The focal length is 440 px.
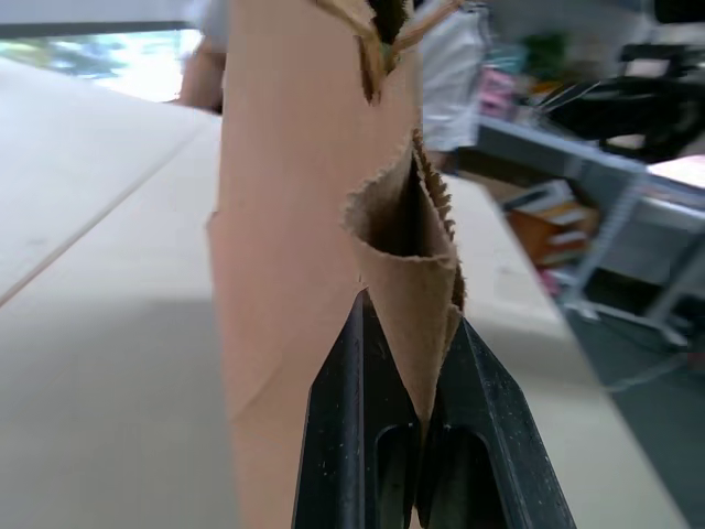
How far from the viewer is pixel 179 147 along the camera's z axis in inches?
18.70

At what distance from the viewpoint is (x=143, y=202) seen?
1.179 feet

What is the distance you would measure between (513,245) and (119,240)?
39.9 cm

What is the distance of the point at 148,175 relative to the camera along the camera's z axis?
1.312 feet

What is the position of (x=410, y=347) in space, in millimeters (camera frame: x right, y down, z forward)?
(8, 12, 62)

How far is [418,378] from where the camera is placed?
6.3 centimetres

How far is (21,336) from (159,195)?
0.597ft

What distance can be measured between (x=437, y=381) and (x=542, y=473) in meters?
0.018

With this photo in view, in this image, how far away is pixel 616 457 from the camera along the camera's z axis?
26.2 cm

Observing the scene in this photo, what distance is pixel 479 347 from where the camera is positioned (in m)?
0.072

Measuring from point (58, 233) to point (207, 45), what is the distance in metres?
0.682

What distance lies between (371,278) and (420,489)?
0.032 m

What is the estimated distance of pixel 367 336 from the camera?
0.070 m

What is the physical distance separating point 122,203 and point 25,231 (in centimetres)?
7.4

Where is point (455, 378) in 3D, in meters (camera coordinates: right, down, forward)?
(0.015, 0.017, 0.064)

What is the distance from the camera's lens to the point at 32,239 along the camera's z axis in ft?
0.939

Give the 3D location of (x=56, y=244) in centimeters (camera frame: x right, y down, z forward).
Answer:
(-19.7, -1.4, 28.8)

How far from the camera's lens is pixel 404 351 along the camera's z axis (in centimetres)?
6.3
